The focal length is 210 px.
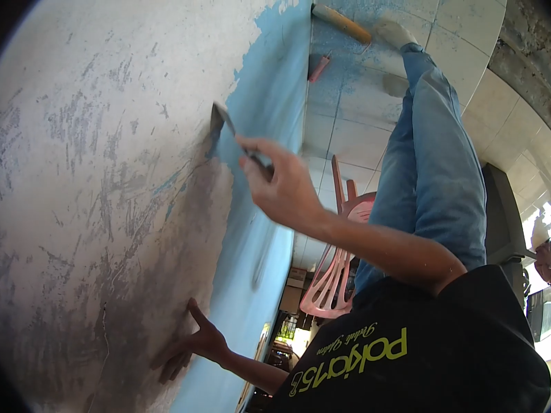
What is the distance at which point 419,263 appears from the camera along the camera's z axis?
0.689ft

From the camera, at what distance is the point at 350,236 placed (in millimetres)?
226

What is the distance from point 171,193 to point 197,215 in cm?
8.1

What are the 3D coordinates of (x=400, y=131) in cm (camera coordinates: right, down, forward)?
(41.5, -25.6, 59.0)

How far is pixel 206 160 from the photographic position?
0.943 ft

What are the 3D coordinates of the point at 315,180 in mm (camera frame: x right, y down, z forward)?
(274, -175, 1421)

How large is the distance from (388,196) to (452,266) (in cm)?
29.3

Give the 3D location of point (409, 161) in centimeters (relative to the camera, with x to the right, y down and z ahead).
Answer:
(35.8, -12.3, 48.1)

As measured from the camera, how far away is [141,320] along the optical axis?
194mm

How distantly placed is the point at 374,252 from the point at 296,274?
10.698 feet

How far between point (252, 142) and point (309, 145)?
99.6cm

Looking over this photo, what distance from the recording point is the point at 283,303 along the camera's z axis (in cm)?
321.7

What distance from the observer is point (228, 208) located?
1.340 ft

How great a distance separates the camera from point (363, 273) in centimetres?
41.1

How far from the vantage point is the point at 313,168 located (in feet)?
4.321

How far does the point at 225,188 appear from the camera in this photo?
375mm
